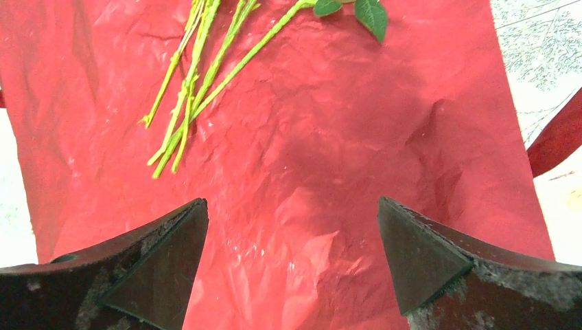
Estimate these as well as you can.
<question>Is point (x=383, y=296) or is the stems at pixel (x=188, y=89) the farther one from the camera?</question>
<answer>The stems at pixel (x=188, y=89) is the more distant one.</answer>
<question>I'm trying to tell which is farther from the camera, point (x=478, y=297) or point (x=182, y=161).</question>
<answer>Point (x=182, y=161), I'd say.</answer>
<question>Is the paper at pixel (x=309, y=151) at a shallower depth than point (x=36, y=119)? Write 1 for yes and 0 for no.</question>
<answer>1</answer>
